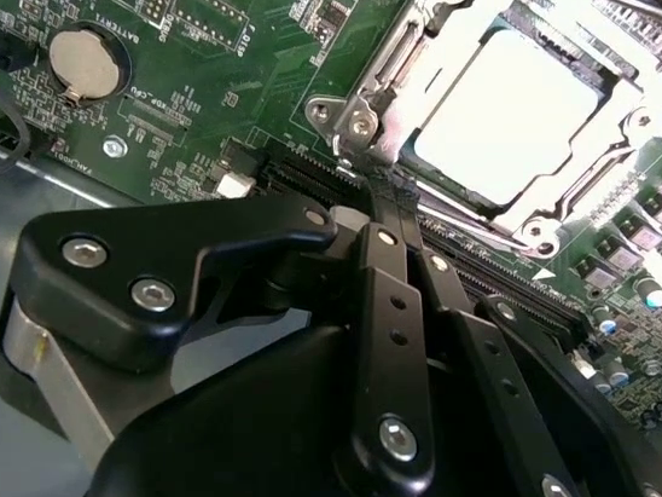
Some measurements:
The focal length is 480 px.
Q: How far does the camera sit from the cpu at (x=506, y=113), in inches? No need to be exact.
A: 5in, roughly.
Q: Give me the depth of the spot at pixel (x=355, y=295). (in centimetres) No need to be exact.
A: Looks like 9cm.
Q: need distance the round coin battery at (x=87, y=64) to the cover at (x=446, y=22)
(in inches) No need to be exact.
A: Around 4in.
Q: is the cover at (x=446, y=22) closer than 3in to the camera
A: no
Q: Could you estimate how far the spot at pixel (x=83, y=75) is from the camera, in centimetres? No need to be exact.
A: It's roughly 14cm from the lens.
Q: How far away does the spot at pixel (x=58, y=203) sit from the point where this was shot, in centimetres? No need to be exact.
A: Somewhere near 16cm.
